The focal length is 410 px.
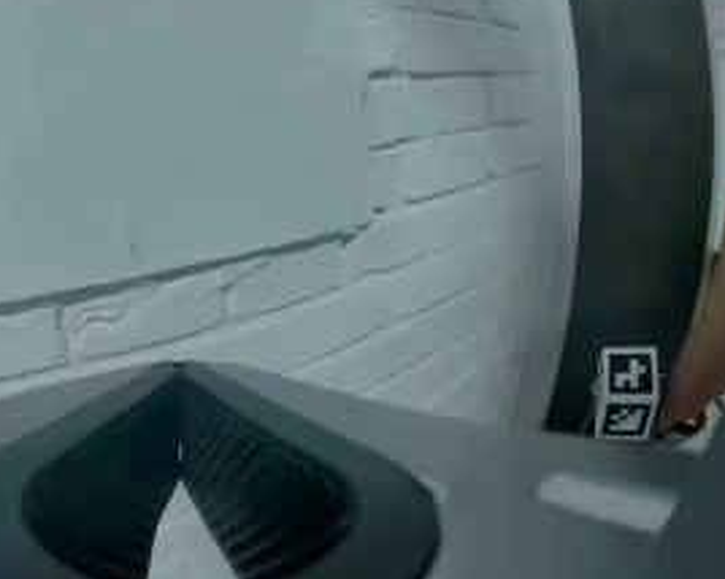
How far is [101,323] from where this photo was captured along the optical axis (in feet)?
0.79

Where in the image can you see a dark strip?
[642, 112]

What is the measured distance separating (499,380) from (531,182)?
0.989ft

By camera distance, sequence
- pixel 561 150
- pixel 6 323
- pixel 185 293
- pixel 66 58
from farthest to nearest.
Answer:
pixel 561 150 > pixel 185 293 > pixel 6 323 > pixel 66 58

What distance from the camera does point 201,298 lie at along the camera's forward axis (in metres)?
0.29

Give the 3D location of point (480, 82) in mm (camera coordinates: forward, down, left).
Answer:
(461, -229, -151)

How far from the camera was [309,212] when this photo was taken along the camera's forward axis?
32.9 centimetres

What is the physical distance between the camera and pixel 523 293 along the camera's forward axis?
2.202ft

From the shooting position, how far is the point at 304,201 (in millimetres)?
322

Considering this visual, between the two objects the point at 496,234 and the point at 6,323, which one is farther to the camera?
the point at 496,234

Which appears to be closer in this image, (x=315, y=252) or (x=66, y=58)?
(x=66, y=58)

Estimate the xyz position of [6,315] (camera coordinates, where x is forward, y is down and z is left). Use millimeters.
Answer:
(194, 30, 213)

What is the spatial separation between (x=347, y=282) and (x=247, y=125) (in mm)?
176

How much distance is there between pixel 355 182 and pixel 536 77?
1.278 feet

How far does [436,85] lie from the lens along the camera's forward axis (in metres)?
0.41

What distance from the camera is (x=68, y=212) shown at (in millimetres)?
198

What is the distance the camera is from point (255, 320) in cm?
33.0

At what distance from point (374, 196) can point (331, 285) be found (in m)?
0.09
